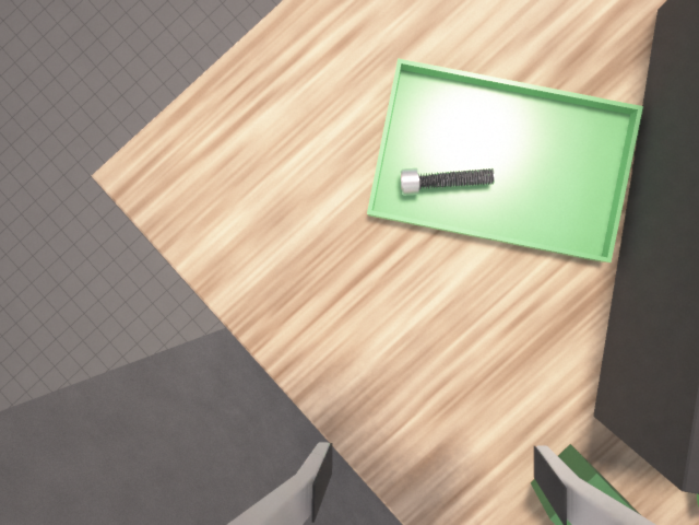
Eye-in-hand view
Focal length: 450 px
left or right of the jaws: the bolt at column 443, row 179
Use a full sentence.
Horizontally, the bolt at column 443, row 179 is offset from the gripper to the right.
Please state the horizontal and vertical adjustment that aligns the gripper's axis with the tray at column 528, row 150. Roughly is fine. Use a full sentence.
Lining the jaws up with the tray at column 528, row 150 requires a translation of 6 centimetres right and 14 centimetres up.
Tell me the sideways offset of point column 566, row 272 relative to the end effector. Roughly is fine. Use a full sentence.
The side-to-side move that centers the gripper on point column 566, row 272 is 9 centimetres right.
Where's point column 442, row 156 relative to the claw, left or right? Tell me briefly.
Measured against the claw, point column 442, row 156 lies right.
How far in front of the tool tip does point column 566, row 272 sit along the gripper's axis, ignoring sideways offset? Roughly is fine. Use a full sentence.
The forward distance from the fingertips along the tool axis to point column 566, row 272 is 12 centimetres.
How big is the gap between the gripper tips and point column 575, row 351? Roughly is fine. Use a full sentence.
The gap between the jaw tips and point column 575, row 351 is about 15 centimetres.
Operator here: in the gripper camera, should I jog up or down to aim at the bolt at column 443, row 179? Use a full sentence.
To be aimed dead at the bolt at column 443, row 179, I should move in my camera view up.
